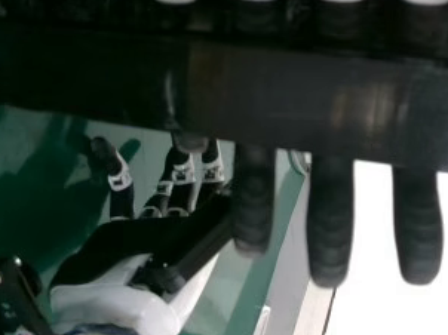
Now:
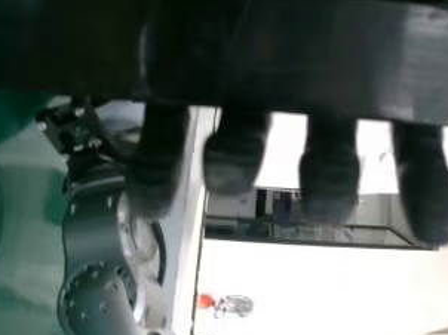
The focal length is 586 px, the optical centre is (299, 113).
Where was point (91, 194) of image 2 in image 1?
out of view
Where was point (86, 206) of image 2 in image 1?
out of view
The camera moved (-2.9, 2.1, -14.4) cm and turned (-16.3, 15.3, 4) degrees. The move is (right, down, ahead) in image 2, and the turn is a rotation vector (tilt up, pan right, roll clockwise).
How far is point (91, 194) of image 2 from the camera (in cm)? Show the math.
Same point in image 1: out of view, so can't triangulate
Depth ≈ 30.7 cm
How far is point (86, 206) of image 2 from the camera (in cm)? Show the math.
Same point in image 1: out of view, so can't triangulate
Depth ≈ 30.1 cm
